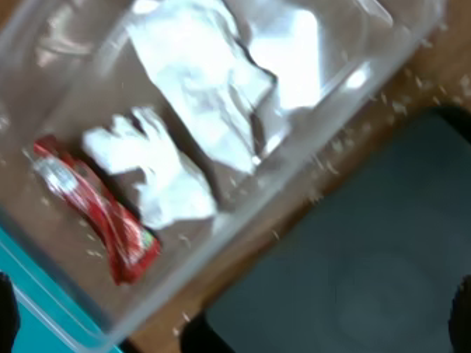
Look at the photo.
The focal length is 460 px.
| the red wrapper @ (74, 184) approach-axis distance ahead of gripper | 9.7 inches. |
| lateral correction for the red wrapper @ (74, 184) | Left. |
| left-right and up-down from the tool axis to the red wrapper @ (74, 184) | Left 5.1 inches, then down 4.7 inches. |
